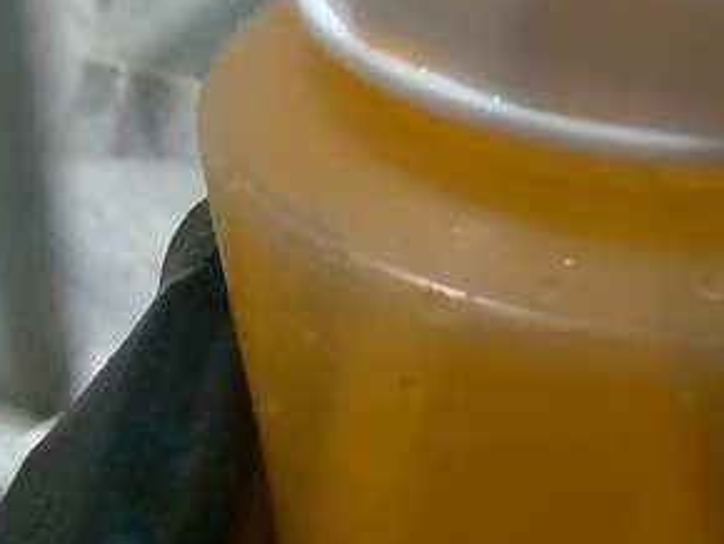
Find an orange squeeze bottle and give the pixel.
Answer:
(575, 345)

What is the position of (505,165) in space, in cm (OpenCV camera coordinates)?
(0.8, -0.6, 5.5)

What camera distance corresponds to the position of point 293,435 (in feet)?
0.202

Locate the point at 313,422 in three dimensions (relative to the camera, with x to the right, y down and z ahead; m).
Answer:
(-0.003, 0.009, 0.060)

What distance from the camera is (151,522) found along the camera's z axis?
0.054 meters

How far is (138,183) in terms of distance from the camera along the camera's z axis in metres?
0.963

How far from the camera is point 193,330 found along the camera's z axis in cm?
6.2

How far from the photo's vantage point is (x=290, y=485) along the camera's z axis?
6.3 centimetres

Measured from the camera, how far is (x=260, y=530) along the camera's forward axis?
0.204ft

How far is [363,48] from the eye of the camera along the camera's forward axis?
57mm

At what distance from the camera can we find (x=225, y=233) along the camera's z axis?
62 mm
